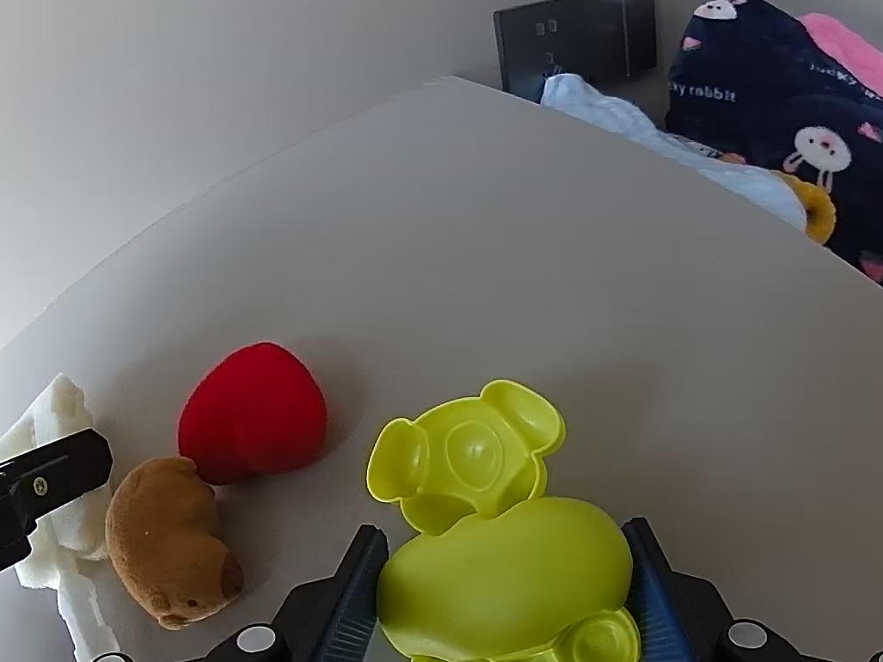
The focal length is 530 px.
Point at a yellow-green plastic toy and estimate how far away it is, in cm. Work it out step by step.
Position in the image: (448, 463)
Edge pixels: (373, 496), (563, 422)
Span in the image = sqrt((563 - 373)**2 + (496 - 422)**2) = 204 px
Real span ~ 4.5 cm
Depth = focal length * real span / span in the image = 530 * 4.5 / 204 = 11.7 cm
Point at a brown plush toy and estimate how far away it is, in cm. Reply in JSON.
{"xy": [170, 560], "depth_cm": 11.0}
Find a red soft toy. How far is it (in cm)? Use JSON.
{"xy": [256, 413], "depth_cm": 13.7}
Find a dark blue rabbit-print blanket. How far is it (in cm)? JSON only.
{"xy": [753, 91], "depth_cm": 31.7}
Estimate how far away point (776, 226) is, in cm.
19.0
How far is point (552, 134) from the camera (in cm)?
24.4
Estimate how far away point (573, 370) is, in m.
0.16
